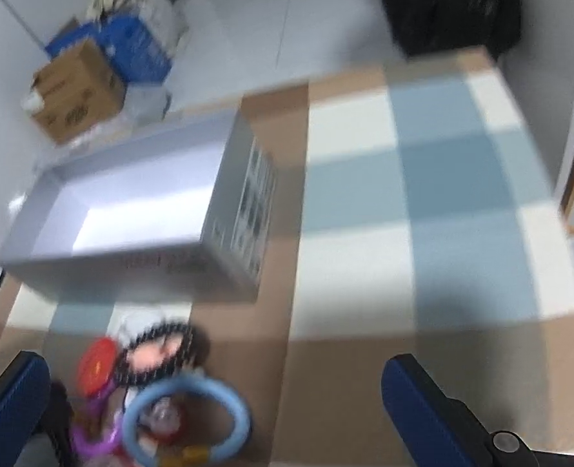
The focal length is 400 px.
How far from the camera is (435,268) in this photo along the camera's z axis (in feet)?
0.630

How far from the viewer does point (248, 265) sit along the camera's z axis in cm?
21.3

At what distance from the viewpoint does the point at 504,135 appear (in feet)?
0.726

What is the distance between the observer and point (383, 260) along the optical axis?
206 mm

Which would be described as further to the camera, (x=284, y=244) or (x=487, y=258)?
(x=284, y=244)

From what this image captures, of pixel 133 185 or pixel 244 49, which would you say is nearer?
pixel 133 185

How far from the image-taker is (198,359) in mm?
194

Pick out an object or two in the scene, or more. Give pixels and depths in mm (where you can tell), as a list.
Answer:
- box [137, 212]: 296 mm
- blue bracelet [184, 422]

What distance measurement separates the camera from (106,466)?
6.71 inches

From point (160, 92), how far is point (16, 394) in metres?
1.282

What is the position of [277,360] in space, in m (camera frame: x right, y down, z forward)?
(-0.004, 0.063, 0.192)

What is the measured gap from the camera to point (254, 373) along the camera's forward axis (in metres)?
0.192

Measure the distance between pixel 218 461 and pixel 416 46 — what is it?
0.492m

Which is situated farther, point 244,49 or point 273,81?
point 244,49

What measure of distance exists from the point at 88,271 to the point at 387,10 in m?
0.480

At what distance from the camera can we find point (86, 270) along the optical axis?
21.0cm

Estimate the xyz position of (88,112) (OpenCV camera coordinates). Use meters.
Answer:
(-0.584, -0.371, 1.051)

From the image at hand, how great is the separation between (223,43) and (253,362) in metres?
1.464
